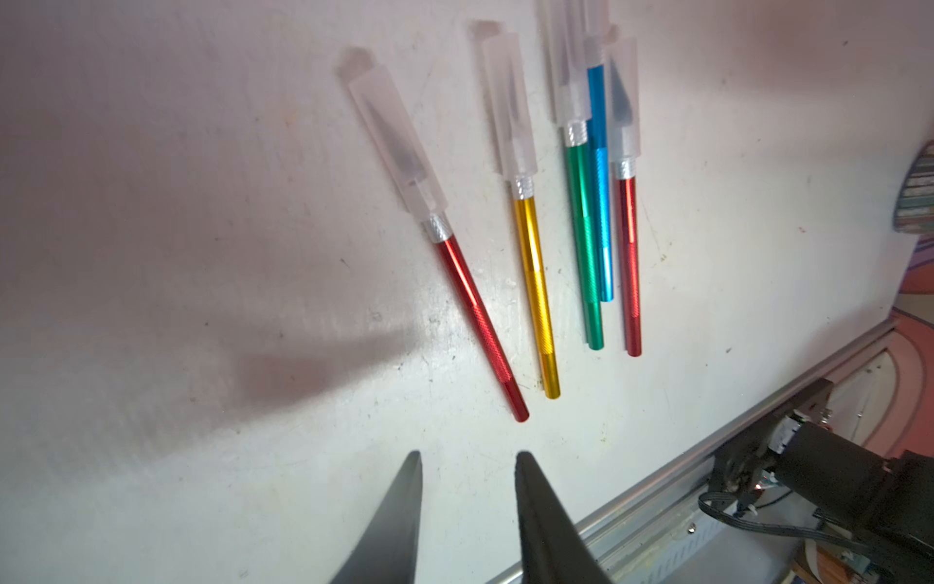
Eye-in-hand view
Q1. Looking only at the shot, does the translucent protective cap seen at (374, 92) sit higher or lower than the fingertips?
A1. higher

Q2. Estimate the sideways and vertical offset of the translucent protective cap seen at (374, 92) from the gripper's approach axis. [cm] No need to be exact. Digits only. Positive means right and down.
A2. [-3, -9]

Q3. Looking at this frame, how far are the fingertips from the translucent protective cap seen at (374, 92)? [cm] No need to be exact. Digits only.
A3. 11

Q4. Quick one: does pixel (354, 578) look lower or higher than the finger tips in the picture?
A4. lower

